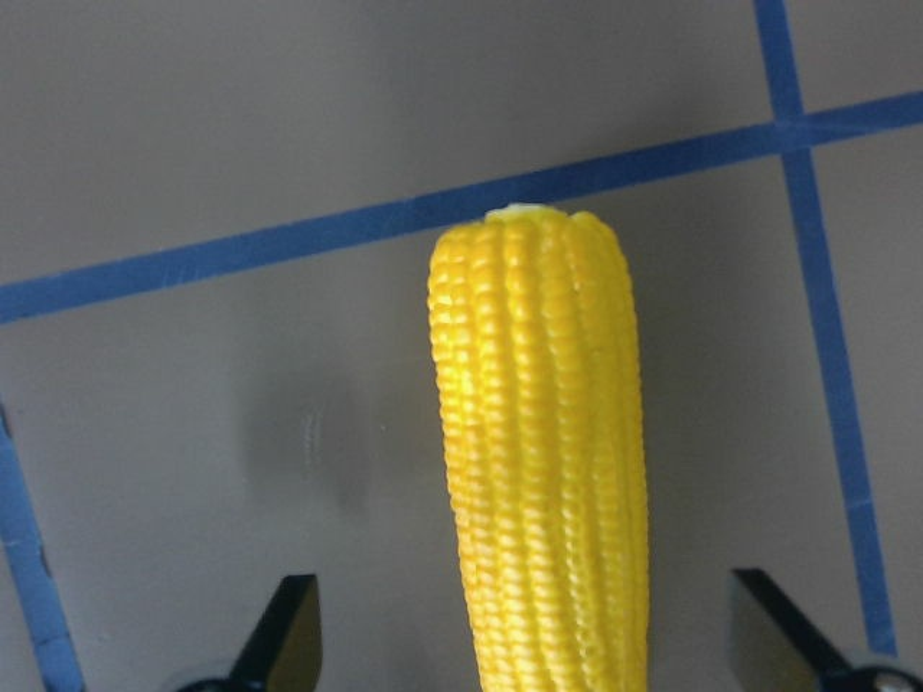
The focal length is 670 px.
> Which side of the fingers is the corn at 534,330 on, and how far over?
0.1 inches right
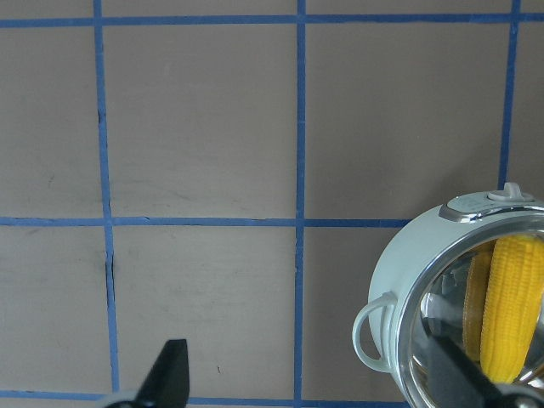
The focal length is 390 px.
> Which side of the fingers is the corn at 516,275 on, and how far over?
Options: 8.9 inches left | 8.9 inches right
8.9 inches right
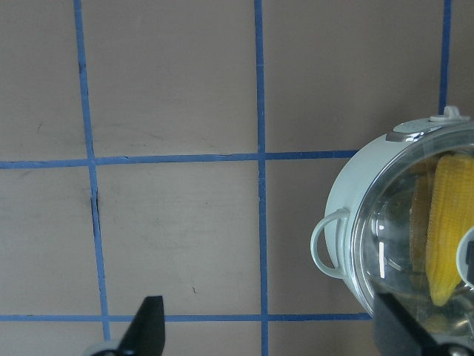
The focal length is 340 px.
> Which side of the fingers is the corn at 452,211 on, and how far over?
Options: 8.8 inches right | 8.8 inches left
8.8 inches right
